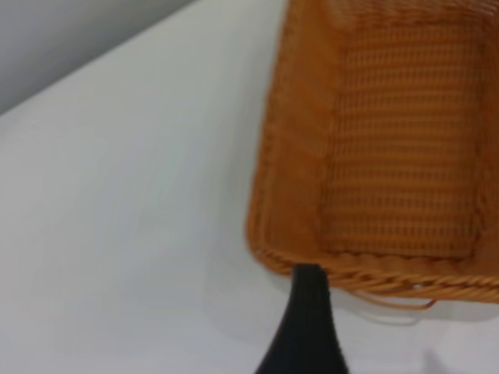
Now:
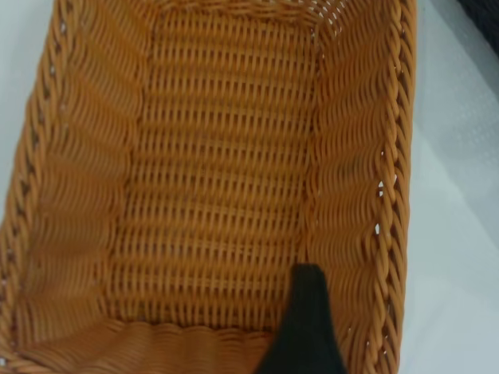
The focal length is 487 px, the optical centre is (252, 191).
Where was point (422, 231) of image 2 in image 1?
out of view
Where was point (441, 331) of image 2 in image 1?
out of view
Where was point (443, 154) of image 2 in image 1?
out of view
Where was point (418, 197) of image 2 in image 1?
out of view
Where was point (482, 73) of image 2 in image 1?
out of view
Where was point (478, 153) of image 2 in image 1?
out of view
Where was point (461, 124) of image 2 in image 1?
out of view
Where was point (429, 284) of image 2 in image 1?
out of view
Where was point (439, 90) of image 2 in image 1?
out of view
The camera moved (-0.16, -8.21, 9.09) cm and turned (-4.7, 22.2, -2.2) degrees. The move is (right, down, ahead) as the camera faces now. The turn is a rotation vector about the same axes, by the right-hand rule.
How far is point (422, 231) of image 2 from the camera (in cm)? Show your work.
Same point in image 1: out of view, so can't triangulate
Estimated depth ≈ 38.7 cm
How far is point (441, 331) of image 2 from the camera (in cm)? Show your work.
Same point in image 1: out of view, so can't triangulate
Estimated depth ≈ 37.4 cm
